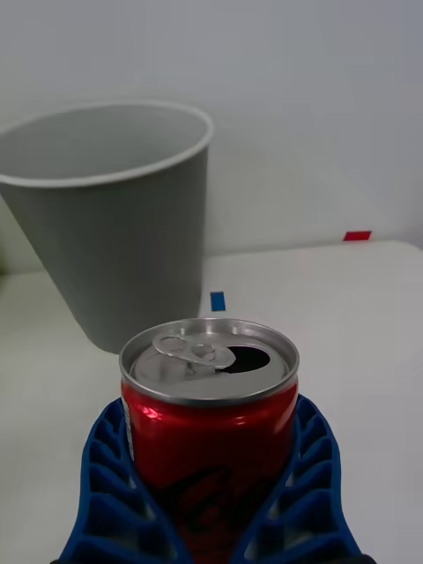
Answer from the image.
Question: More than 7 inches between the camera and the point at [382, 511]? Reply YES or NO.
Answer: YES.

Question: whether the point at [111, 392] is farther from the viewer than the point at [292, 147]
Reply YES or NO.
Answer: NO.

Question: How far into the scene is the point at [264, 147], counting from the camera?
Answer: Depth: 17.2 inches.

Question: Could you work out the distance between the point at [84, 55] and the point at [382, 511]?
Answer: 19.8 inches or so.

